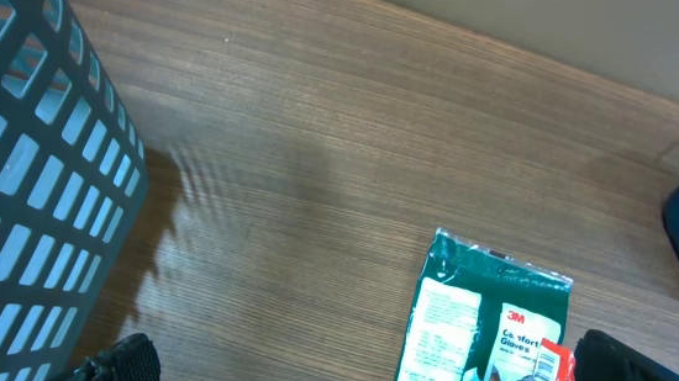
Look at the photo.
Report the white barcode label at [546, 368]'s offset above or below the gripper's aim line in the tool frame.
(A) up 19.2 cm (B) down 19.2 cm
(B)
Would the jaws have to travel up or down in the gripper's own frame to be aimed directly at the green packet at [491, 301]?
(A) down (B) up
(A)
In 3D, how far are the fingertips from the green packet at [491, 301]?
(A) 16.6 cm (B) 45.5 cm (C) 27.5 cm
(C)
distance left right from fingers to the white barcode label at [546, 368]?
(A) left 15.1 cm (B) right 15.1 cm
(B)
